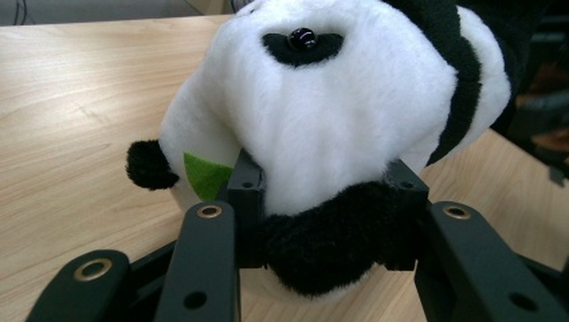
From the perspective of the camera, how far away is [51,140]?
0.21 m

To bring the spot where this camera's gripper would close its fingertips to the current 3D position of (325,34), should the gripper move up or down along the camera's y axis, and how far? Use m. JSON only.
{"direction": "up", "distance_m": 0.042}

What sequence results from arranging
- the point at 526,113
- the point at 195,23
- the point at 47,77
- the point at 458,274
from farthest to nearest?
the point at 195,23 → the point at 47,77 → the point at 526,113 → the point at 458,274

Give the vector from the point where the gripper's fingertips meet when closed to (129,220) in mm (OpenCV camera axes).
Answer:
(-112, 37, 80)

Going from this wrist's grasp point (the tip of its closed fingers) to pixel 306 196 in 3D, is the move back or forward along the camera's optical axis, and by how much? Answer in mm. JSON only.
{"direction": "back", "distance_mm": 27}

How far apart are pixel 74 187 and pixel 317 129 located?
189 mm

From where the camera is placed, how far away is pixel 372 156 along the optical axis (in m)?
0.08

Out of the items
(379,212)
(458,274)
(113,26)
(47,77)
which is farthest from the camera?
(113,26)

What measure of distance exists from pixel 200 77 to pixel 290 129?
0.134 feet

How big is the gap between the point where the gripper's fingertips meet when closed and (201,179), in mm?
45

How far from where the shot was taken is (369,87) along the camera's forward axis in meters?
0.08

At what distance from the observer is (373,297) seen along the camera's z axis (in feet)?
0.69

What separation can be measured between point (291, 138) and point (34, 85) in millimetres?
272

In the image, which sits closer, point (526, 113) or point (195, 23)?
point (526, 113)

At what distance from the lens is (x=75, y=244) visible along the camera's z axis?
17.2cm

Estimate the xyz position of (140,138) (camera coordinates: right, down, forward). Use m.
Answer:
(-0.120, -0.019, 0.241)

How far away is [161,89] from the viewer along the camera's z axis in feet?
0.95

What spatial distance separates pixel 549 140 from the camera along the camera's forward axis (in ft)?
0.85

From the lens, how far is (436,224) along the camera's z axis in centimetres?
6.6

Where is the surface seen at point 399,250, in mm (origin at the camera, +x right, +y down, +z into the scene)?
(32, 25, 80)

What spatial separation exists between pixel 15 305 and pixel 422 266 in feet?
0.62

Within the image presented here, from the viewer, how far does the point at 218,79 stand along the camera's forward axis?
0.10 m

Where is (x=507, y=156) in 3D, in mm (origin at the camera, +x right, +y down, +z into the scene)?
(334, -8, 433)

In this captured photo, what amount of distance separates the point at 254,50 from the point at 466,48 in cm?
7.7

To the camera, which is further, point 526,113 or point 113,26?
point 113,26

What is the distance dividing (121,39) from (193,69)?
0.09 metres

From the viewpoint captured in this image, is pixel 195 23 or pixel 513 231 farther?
pixel 195 23
